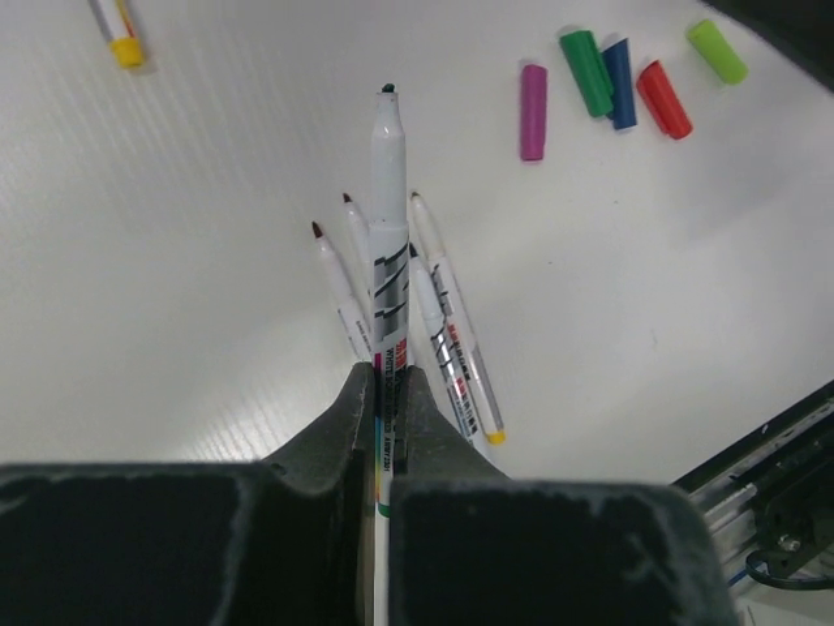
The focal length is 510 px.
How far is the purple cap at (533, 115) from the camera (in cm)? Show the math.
Real size ≈ 4.3 cm
Opposite edges: (533, 64), (533, 161)
Size in the image = 161 - 64 = 97 px
Distance from the camera = focal length * real size / size in the image = 510 * 4.3 / 97 = 22.6 cm
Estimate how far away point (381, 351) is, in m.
0.131
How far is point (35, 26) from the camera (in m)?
0.175
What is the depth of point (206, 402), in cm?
21.2
